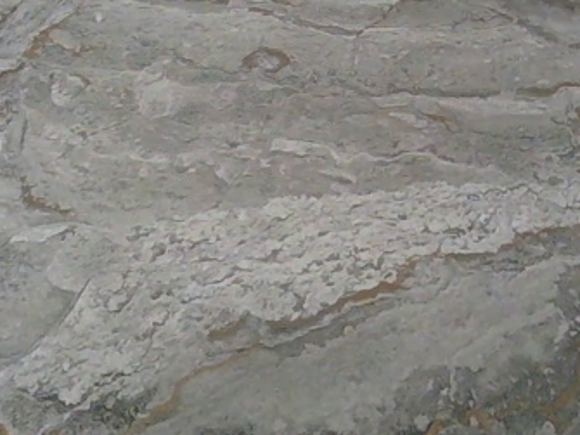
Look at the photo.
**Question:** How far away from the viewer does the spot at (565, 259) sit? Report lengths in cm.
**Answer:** 16.9 centimetres

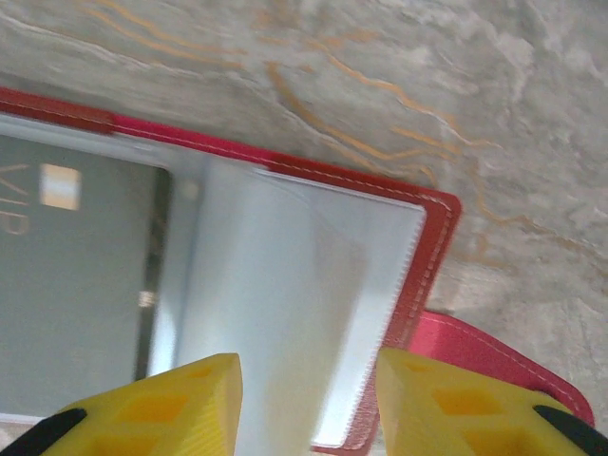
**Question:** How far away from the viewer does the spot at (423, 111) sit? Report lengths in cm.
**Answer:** 10.7 centimetres

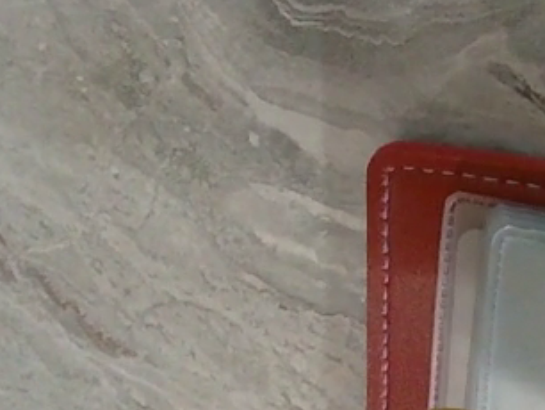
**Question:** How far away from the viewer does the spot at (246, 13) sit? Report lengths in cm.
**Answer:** 11.3 centimetres

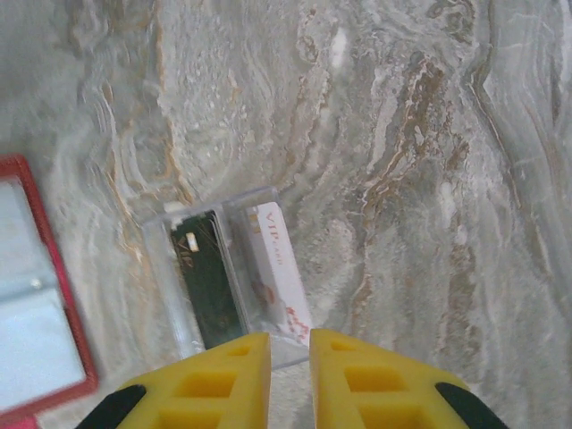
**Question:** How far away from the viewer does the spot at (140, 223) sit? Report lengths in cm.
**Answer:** 23.6 centimetres

